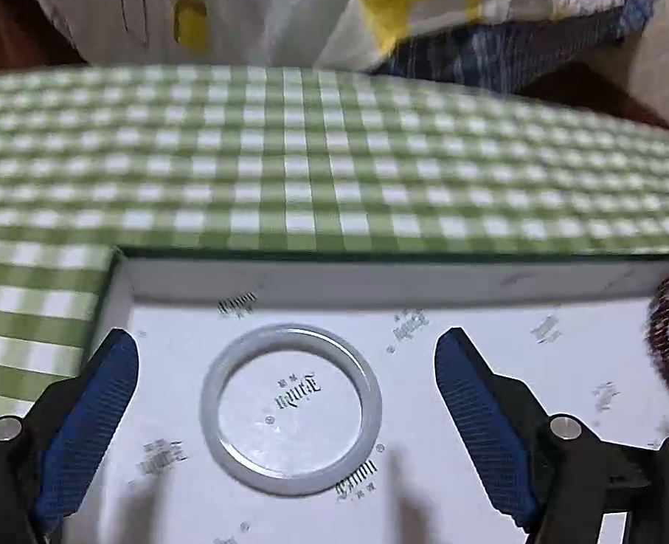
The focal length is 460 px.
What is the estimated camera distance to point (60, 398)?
7.9 cm

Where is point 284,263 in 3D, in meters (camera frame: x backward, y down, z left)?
(-0.181, -0.003, 0.020)

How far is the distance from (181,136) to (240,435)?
0.209 meters

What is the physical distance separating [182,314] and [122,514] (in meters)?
0.091

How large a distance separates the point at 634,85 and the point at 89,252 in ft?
5.848

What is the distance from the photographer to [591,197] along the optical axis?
0.991ft

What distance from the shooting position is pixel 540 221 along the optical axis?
0.272m

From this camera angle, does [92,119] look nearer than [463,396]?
No

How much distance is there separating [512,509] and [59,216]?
24.9 centimetres

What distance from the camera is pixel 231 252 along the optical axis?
0.178 metres

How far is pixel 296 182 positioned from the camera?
0.883 feet

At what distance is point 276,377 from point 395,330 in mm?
57

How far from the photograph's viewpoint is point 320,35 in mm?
352

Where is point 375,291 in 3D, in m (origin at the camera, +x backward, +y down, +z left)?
(-0.198, 0.008, -0.018)

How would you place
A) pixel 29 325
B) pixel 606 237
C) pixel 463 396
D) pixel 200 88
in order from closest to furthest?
pixel 463 396 → pixel 29 325 → pixel 606 237 → pixel 200 88

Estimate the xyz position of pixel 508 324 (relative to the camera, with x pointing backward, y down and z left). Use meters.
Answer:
(-0.211, 0.027, -0.085)

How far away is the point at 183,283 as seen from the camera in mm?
185

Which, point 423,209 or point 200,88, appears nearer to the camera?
point 423,209

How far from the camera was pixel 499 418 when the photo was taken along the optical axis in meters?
0.086

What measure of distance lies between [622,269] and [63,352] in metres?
0.276

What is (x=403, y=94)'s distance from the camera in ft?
1.151

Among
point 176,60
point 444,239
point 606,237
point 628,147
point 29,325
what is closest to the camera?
point 29,325
